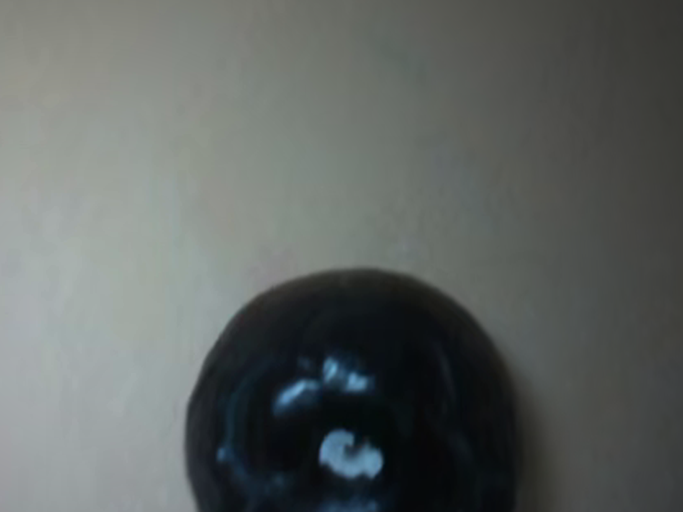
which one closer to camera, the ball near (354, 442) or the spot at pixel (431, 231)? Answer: The ball near (354, 442)
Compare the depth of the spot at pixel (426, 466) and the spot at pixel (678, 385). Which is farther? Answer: The spot at pixel (678, 385)
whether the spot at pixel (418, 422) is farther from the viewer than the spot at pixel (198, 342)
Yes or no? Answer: No
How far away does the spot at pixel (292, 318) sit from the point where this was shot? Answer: 16.0 centimetres
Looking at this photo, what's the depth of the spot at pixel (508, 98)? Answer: 20.1 centimetres
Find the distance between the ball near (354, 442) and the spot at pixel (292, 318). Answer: 2.3 centimetres
